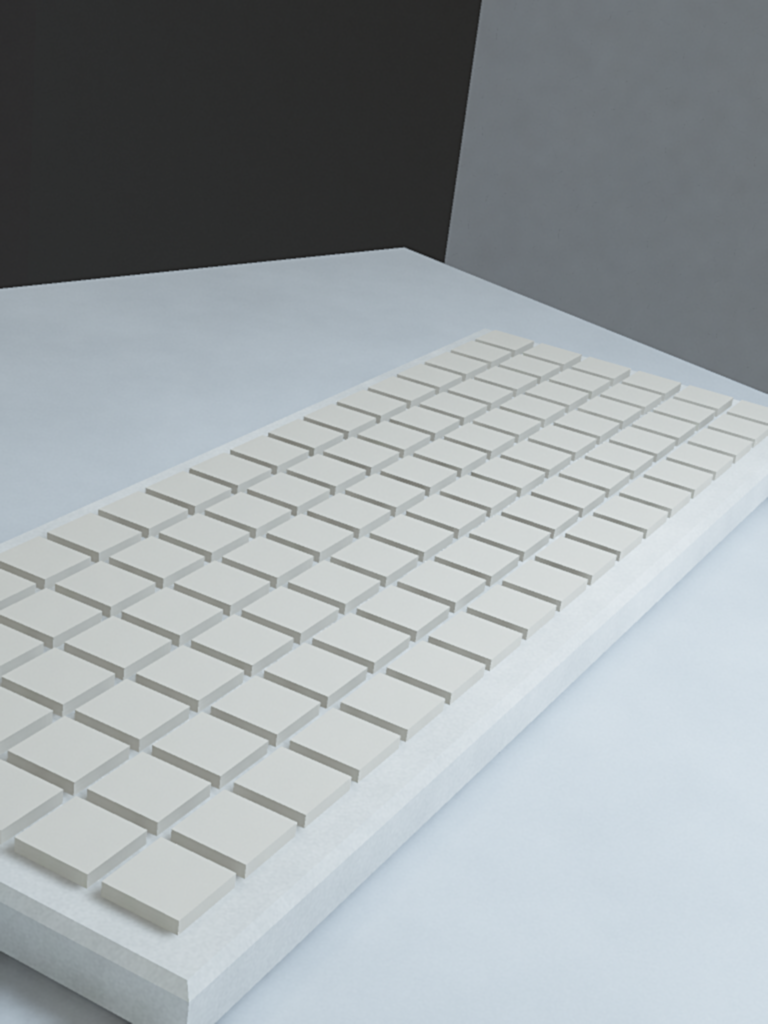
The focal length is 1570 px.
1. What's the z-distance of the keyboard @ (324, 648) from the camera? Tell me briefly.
About 34.5 centimetres from the camera.
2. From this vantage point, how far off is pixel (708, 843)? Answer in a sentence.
I'd say 32.3 centimetres.
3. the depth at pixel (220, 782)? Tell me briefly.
29.4 centimetres.
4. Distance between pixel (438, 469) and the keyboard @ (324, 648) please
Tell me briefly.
About 11.2 centimetres, straight-line.
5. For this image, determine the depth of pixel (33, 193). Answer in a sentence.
That's 122.8 centimetres.
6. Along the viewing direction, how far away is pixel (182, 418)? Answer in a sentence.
The depth is 50.4 centimetres.
